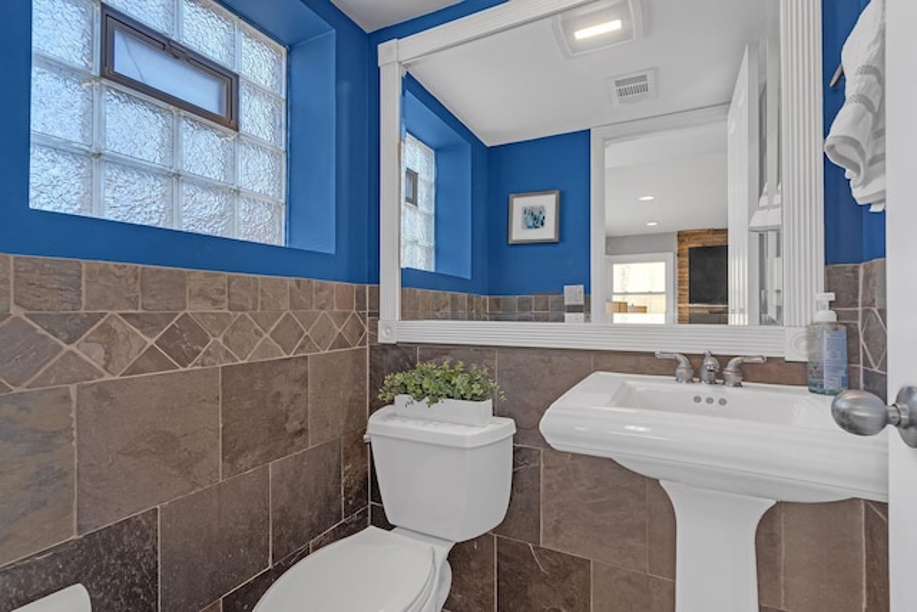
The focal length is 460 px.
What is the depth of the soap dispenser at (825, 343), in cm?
104.7
